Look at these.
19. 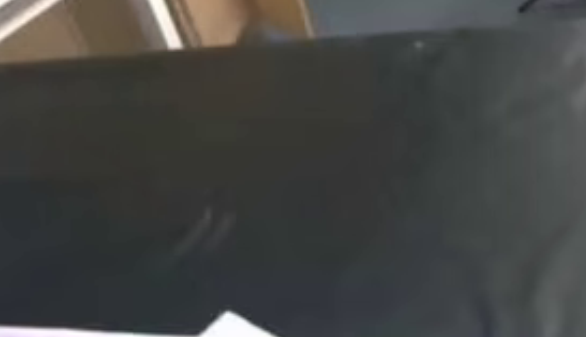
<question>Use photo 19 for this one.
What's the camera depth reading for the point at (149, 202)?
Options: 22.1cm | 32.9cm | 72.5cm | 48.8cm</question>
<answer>48.8cm</answer>
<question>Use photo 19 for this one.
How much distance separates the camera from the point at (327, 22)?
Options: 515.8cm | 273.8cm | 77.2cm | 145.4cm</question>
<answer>273.8cm</answer>
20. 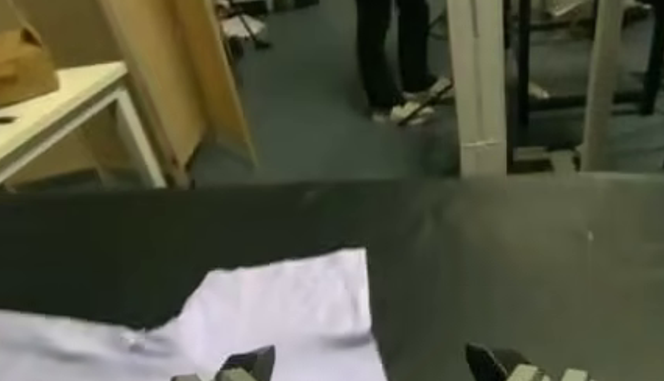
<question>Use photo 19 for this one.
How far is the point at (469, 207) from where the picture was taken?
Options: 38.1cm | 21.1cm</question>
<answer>38.1cm</answer>
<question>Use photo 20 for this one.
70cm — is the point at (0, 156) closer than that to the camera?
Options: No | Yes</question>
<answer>No</answer>
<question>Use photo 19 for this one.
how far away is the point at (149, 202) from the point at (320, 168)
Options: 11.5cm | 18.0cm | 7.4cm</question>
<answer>11.5cm</answer>
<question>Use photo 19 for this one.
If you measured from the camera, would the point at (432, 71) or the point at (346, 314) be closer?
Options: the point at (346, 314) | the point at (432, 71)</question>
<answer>the point at (346, 314)</answer>
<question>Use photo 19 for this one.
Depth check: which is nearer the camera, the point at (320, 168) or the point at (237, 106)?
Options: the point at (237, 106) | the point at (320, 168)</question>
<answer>the point at (320, 168)</answer>
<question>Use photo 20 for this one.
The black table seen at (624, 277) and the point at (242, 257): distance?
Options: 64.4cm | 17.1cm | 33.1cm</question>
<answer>33.1cm</answer>
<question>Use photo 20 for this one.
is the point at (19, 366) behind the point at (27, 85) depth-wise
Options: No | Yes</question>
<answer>No</answer>
